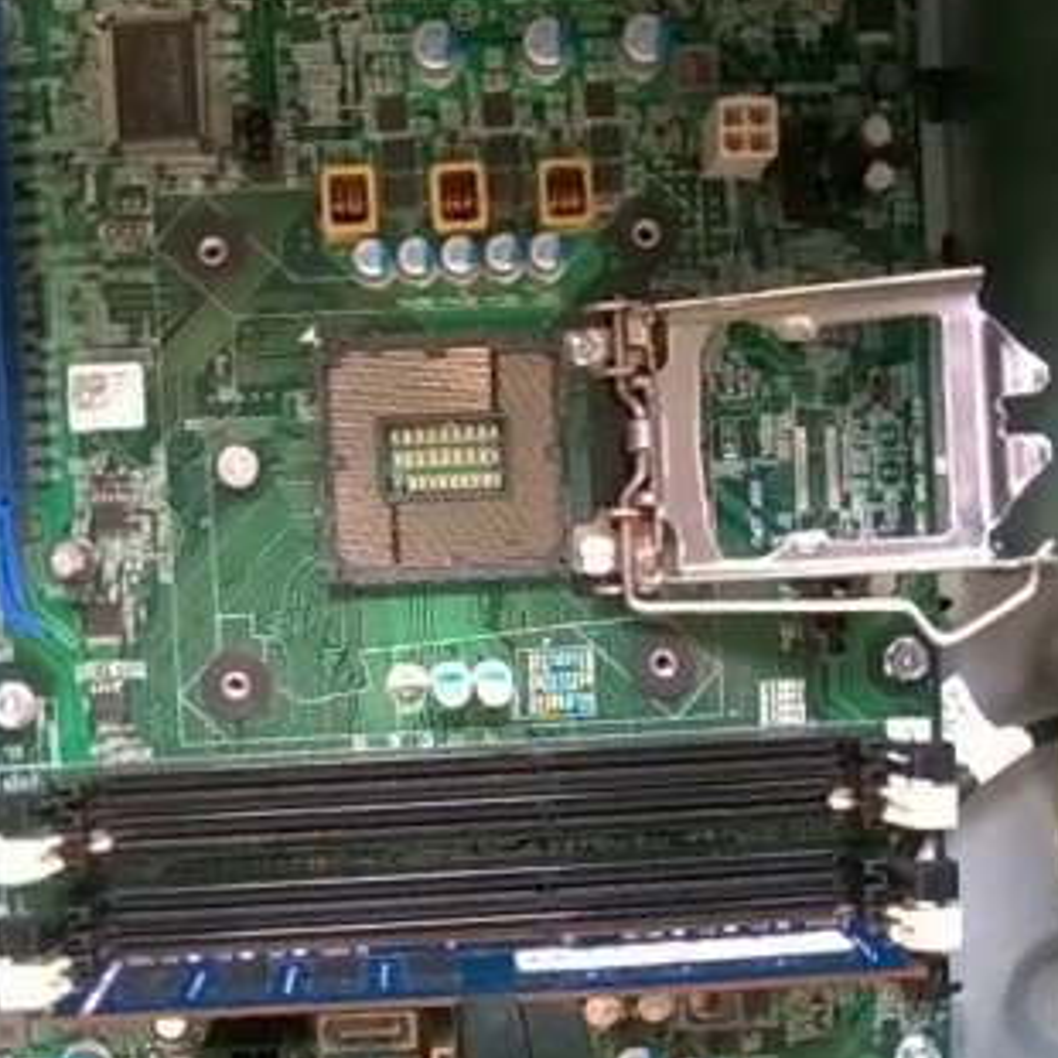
Suppose the image is cut down the middle and the two halves trade places. Would the white end clips then sit in the right-hand half?
=> no
Which sideways nudge to the CPU socket is the risky one with the white end clips nearby, right or left from the camera's view?
=> right
Which of the CPU socket or the white end clips would a wiper moving upward from the image's bottom border reach sooner?
=> the white end clips
Which border of the frame, left or right, lies furthest from the motherboard at (223, 616)?
=> right
Looking from the bottom of the picture upward, is the CPU socket seen earlier than the white end clips?
=> no
